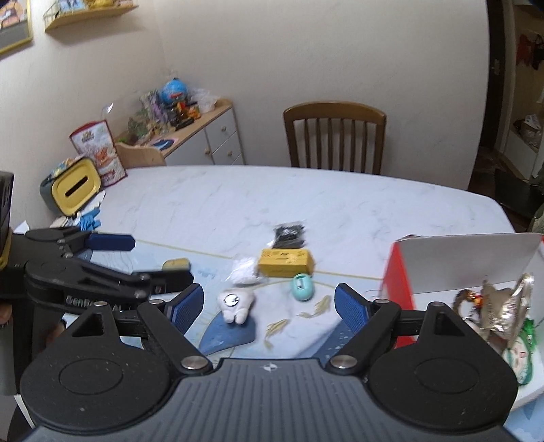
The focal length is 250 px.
Along the optical axis, the spot at pixel column 260, row 200 is offset behind the spot at pixel column 194, row 405 by 49.7 cm.
Between the spot at pixel column 329, row 267 and the spot at pixel column 260, row 200, the distance is 22.6 cm.
The distance from the camera to the spot at pixel column 283, row 184 exceeds that to the spot at pixel column 329, row 267 by 19.5 cm.
